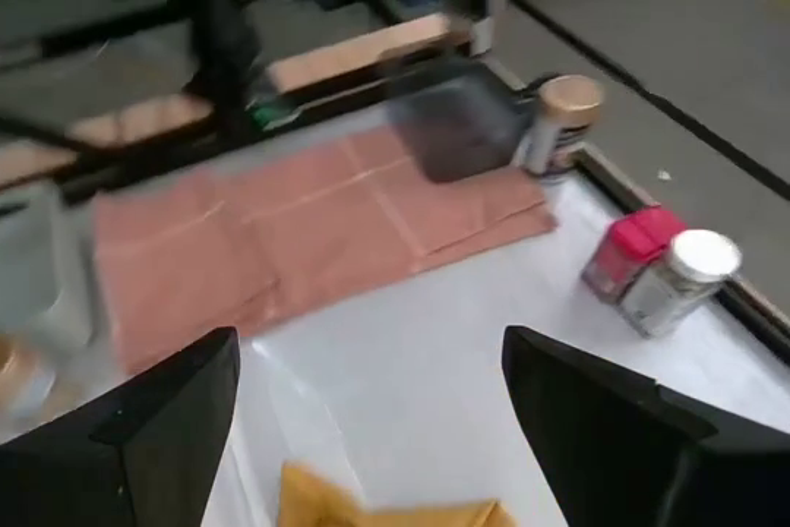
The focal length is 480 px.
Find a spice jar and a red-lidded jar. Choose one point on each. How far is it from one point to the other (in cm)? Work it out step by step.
Spice jar: pixel (683, 277), depth ~ 38.6 cm
Red-lidded jar: pixel (635, 242), depth ~ 42.2 cm
Gap across the image ~ 3.5 cm
Depth gap = 42.2 - 38.6 = 3.6 cm
Total distance = sqrt(gap across the image**2 + depth gap**2) = sqrt(3.5**2 + 3.6**2) = 5.0 cm
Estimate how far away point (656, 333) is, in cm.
44.6
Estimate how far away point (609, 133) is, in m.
1.920
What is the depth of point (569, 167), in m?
0.556
